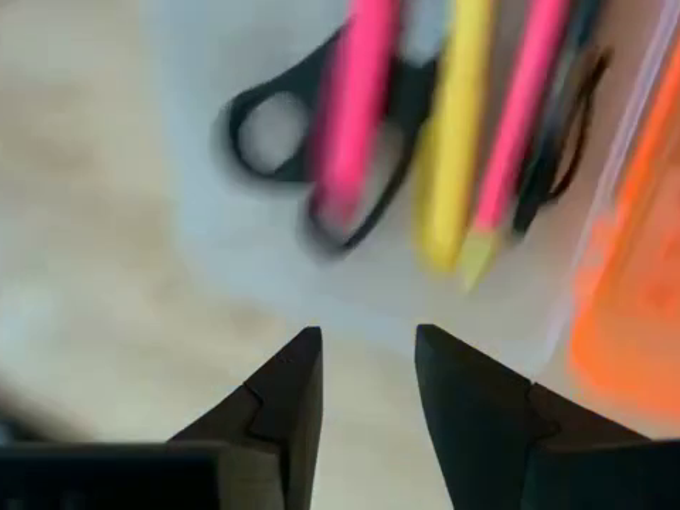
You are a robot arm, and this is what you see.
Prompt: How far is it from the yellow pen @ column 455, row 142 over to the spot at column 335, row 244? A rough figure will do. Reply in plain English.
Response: The real-world distance between the yellow pen @ column 455, row 142 and the spot at column 335, row 244 is approximately 6 cm.

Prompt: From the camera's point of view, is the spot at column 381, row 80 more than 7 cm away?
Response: Yes

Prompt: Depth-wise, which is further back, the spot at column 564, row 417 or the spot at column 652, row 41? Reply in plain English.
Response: Comparing the spot at column 564, row 417 with the spot at column 652, row 41, the object at greater depth is the spot at column 652, row 41.

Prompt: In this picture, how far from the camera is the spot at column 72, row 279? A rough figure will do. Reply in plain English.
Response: The range from the camera to the spot at column 72, row 279 is 28 cm.

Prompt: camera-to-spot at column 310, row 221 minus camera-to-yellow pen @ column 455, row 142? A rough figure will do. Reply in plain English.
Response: Along the optical axis, the spot at column 310, row 221 is offset behind the yellow pen @ column 455, row 142 by 4 cm.

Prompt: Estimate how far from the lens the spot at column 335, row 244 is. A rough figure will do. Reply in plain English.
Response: The spot at column 335, row 244 sits 18 cm from the camera.

